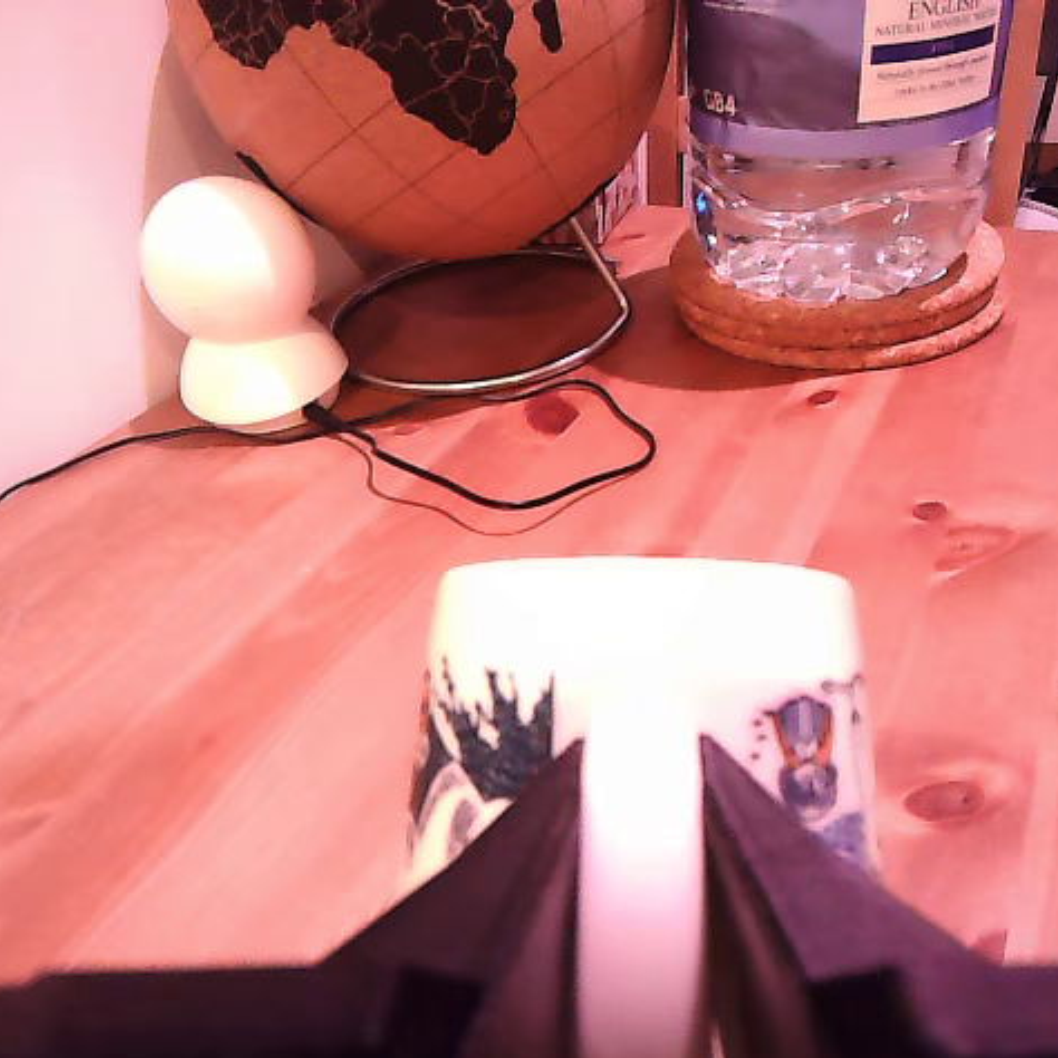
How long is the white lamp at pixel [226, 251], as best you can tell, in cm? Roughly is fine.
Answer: Approximately 12 centimetres
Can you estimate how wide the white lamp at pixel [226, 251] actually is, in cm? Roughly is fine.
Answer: Approximately 7 centimetres
